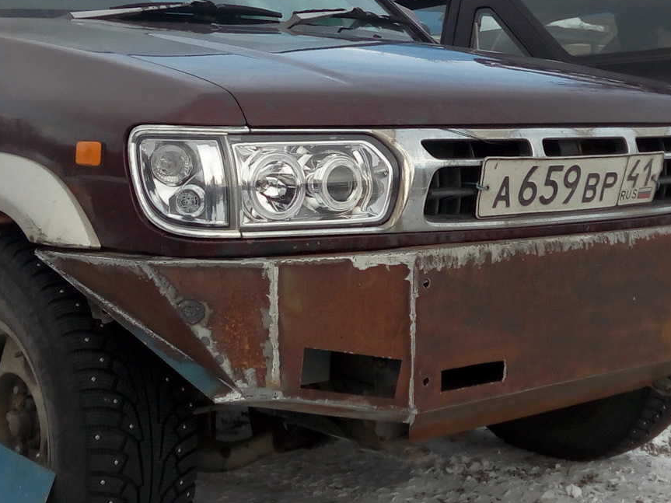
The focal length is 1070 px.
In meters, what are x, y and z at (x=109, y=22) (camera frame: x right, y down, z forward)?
(-0.54, -0.55, 2.58)

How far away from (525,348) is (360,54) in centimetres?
82

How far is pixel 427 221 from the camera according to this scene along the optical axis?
6.54 ft

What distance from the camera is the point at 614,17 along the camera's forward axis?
4.96 metres

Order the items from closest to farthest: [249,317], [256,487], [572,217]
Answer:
[249,317] < [572,217] < [256,487]

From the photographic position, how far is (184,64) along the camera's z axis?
207 centimetres

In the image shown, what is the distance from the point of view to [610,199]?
2.28 meters

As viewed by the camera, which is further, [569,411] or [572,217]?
[569,411]

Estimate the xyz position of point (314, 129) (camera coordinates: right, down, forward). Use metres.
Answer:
(-0.04, -0.22, 1.93)

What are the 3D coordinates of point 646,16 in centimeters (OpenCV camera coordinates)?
(142, -107, 483)

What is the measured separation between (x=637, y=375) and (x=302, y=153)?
0.93 metres

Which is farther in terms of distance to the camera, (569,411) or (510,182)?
(569,411)

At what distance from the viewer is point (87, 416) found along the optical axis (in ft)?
6.68

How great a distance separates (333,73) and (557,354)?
2.33ft

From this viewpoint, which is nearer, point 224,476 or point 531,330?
point 531,330

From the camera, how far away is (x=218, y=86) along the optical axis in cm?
192

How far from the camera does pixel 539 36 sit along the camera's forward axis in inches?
204

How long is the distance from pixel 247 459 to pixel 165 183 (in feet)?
3.05

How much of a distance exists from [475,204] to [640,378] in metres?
0.61

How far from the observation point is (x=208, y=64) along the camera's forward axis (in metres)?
2.09

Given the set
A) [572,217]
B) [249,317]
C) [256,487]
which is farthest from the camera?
[256,487]

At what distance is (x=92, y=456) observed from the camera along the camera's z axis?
6.71 feet

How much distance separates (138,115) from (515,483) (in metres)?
1.83
